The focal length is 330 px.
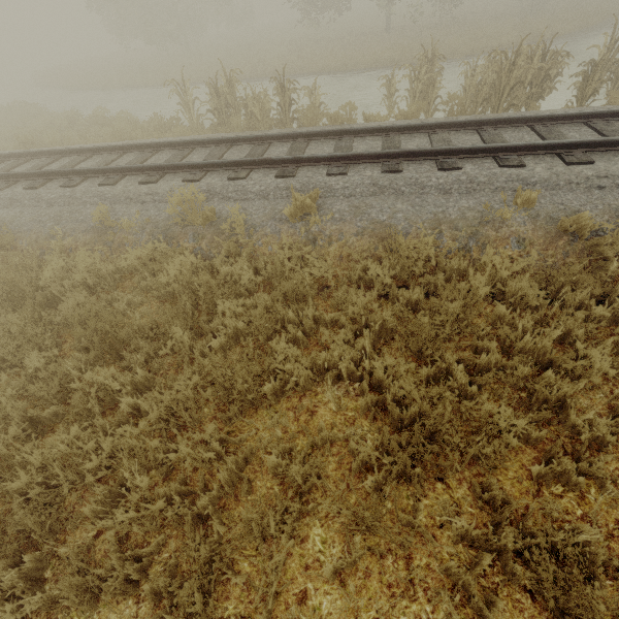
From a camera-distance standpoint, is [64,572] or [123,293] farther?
[123,293]

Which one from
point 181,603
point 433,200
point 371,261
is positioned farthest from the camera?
point 433,200

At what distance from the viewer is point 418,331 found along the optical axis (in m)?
3.57

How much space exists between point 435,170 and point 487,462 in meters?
4.87

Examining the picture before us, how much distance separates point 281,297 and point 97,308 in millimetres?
2642

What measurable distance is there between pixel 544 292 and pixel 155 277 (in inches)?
220

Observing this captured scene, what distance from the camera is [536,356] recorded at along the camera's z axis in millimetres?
3513

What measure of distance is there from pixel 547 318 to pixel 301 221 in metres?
3.65

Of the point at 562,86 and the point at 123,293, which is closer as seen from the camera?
the point at 123,293

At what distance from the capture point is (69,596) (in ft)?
7.87

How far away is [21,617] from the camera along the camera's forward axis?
245 centimetres

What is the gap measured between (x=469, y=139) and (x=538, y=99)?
4.93m

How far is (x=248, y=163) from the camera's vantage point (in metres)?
6.71

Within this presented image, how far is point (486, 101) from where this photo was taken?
10065 millimetres

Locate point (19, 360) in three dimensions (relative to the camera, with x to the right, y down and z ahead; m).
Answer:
(-3.77, 0.66, 4.27)

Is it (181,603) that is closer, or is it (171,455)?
(181,603)

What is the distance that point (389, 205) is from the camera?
5400 millimetres

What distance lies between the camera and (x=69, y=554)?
260 cm

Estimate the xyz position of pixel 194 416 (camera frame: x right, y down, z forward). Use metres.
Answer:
(-1.21, 1.12, 3.46)

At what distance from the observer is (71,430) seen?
2.93 m

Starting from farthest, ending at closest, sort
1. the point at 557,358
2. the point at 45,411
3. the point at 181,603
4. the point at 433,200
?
the point at 433,200
the point at 45,411
the point at 557,358
the point at 181,603
